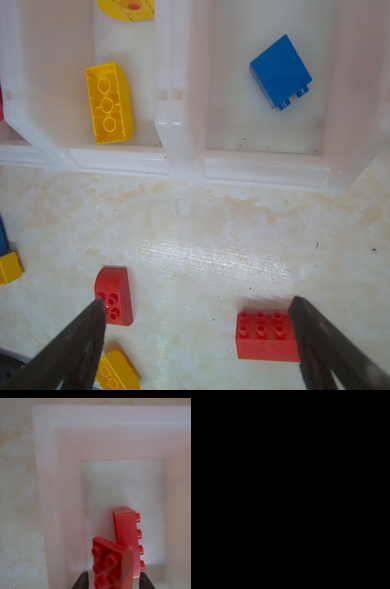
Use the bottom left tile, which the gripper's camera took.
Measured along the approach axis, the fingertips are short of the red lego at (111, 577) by 6 mm.
